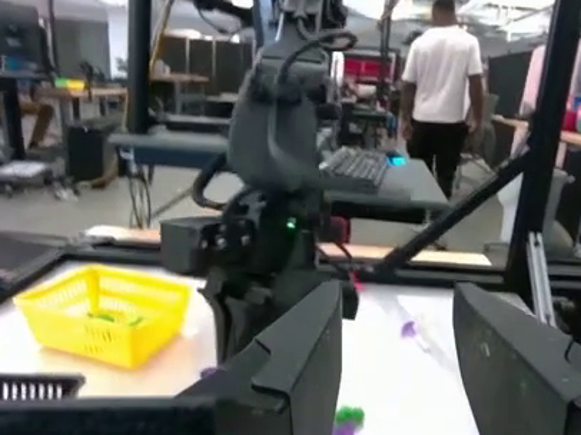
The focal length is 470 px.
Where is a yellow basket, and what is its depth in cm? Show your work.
Location: (113, 326)
Opposite edges: (27, 291), (178, 332)
Apparent size = sqrt((178 - 27)^2 + (332 - 291)^2) = 156 px
Physical size: about 16.4 cm
Distance = focal length * physical size / apparent size = 470 * 16.4 / 156 = 49.4 cm
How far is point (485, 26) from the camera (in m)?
5.162
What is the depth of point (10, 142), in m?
4.053
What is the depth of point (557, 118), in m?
0.672
